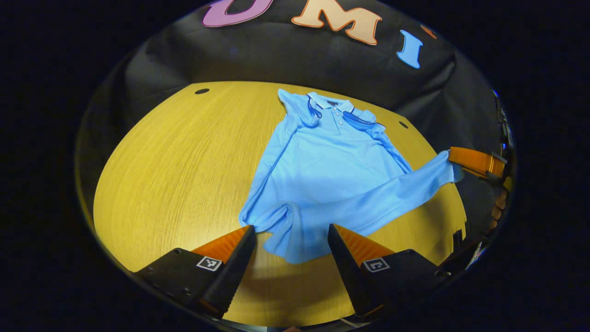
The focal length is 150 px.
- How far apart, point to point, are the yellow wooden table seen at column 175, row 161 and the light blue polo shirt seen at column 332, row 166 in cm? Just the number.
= 26.7
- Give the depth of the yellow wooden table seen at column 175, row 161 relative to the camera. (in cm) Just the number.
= 18.6
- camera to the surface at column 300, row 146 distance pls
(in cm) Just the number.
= 25.3
